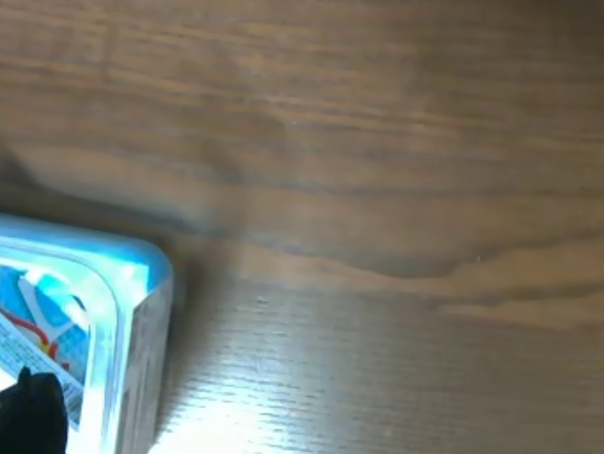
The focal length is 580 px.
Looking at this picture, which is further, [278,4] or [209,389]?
[209,389]

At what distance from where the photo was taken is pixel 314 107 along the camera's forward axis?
0.26m

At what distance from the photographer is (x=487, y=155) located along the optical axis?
0.26 metres

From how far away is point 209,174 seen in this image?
0.27 meters

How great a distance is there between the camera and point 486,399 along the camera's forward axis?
0.27 m

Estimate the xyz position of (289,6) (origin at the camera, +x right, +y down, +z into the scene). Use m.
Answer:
(-0.005, -0.100, 0.258)

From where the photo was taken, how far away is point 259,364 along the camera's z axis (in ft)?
0.91

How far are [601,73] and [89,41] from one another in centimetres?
23.4

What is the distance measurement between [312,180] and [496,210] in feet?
0.28

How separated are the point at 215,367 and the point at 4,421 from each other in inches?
7.85

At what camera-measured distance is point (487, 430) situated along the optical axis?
0.27 meters

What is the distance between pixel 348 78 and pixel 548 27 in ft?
0.31

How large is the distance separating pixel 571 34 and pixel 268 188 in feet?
0.51

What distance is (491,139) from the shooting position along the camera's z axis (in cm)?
25.6

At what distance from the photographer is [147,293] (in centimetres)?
23.5

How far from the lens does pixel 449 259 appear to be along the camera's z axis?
0.26 meters

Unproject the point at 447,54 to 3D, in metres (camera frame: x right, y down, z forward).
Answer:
(0.066, -0.078, 0.254)

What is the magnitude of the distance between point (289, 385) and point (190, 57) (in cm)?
15.9

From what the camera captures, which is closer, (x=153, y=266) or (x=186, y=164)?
(x=153, y=266)

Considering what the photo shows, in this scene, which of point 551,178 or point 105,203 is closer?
point 551,178

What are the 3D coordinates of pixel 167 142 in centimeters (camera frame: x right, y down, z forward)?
(-6.1, -3.9, 27.0)
